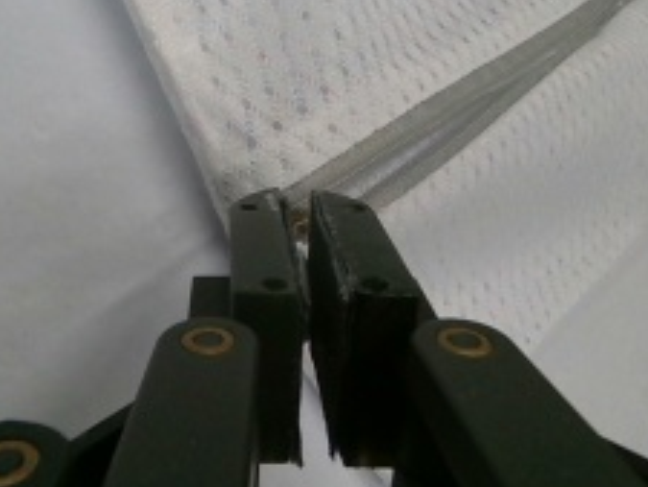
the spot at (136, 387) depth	11.3 cm
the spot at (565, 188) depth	21.2 cm
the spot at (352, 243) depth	9.1 cm
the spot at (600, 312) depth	23.2 cm
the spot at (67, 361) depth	10.6 cm
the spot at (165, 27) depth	12.5 cm
